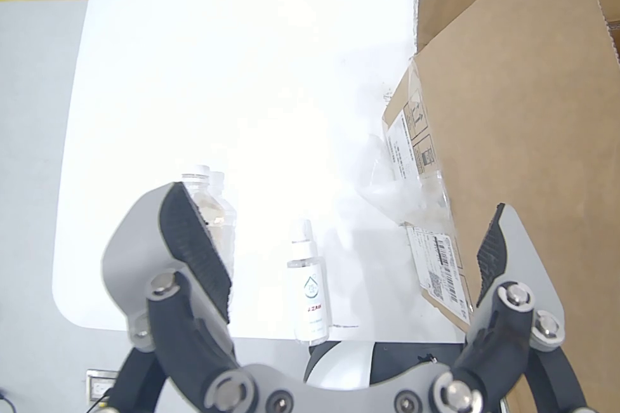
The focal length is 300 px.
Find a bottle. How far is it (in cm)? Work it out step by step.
Pixel: (306, 290)
Opposite edges: (298, 219), (313, 345)
Apparent size = √((313 - 298)² + (345 - 219)²) = 127 px
True size ≈ 14.1 cm
Depth = focal length · true size / apparent size = 300 · 14.1 / 127 = 33.3 cm
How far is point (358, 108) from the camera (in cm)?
39.2
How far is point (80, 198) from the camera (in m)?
0.361
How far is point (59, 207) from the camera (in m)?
0.358
